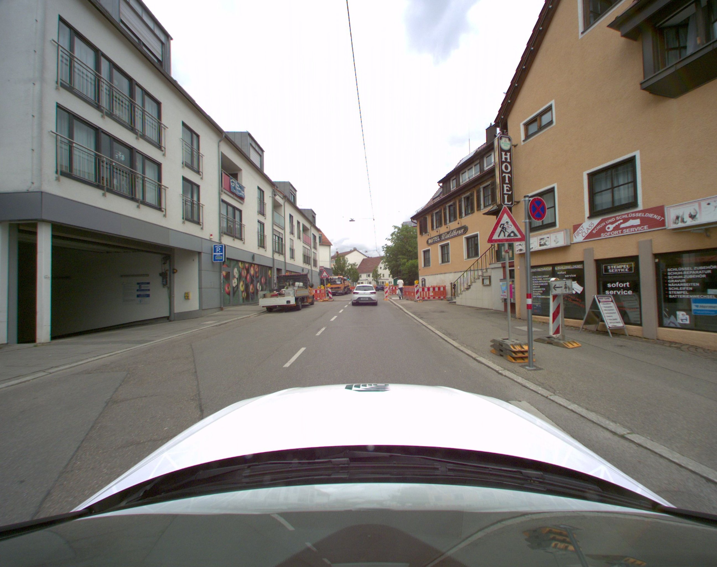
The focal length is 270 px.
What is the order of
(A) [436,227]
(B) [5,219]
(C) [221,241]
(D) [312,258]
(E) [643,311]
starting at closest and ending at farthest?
1. (E) [643,311]
2. (B) [5,219]
3. (C) [221,241]
4. (A) [436,227]
5. (D) [312,258]

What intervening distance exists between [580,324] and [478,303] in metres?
6.41

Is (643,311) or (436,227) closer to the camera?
(643,311)

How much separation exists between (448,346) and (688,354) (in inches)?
169

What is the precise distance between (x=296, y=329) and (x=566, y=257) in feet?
29.1

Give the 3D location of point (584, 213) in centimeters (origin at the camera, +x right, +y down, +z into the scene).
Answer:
(645, -197, 785)

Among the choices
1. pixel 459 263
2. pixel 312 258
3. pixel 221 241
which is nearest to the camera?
pixel 221 241

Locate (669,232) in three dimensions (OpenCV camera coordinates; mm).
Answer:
(6999, -1106, 6133)

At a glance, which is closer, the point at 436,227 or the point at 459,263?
the point at 459,263

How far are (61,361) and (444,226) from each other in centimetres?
1990

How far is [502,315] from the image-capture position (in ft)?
36.2

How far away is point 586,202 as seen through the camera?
7.79 m

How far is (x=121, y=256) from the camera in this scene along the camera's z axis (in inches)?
587

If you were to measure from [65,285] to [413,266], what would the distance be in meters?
27.4

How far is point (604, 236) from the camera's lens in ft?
24.1

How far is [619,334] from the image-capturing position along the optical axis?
6878 millimetres

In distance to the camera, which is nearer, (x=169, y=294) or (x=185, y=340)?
(x=185, y=340)

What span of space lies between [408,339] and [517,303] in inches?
223

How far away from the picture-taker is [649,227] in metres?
6.47

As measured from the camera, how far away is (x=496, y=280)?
12.5 meters

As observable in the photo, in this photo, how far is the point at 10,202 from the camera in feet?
25.6

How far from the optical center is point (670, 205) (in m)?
5.97

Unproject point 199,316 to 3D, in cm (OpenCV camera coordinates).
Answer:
(-893, 184, 1457)
